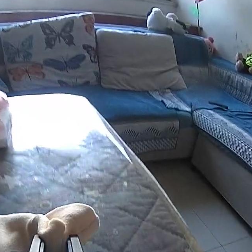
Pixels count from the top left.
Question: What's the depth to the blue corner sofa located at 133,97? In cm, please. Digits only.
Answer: 173

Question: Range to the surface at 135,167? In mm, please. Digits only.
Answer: 360

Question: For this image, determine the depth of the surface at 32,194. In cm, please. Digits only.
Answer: 28

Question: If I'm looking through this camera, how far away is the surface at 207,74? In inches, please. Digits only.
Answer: 89

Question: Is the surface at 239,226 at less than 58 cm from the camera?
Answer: No.

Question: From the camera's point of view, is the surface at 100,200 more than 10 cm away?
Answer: Yes.

